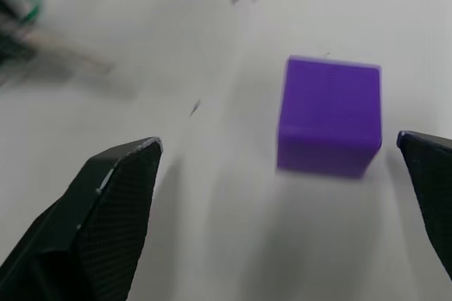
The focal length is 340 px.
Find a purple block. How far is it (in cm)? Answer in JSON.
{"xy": [329, 116], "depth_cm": 9.3}
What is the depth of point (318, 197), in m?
0.11
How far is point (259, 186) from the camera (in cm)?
11.1
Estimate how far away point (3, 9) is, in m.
0.12
